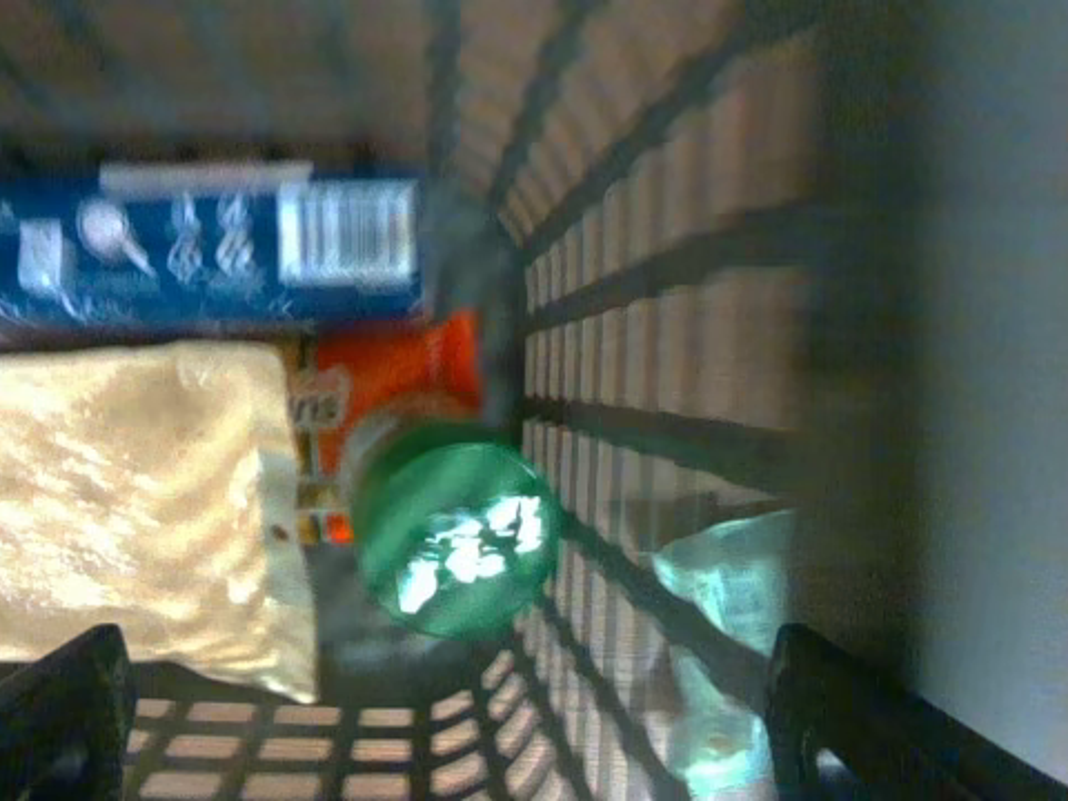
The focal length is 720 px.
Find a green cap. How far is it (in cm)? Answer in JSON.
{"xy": [457, 515], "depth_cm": 21.1}
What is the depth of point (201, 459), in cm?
28.6
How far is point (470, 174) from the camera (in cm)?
28.1
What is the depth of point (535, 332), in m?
0.282
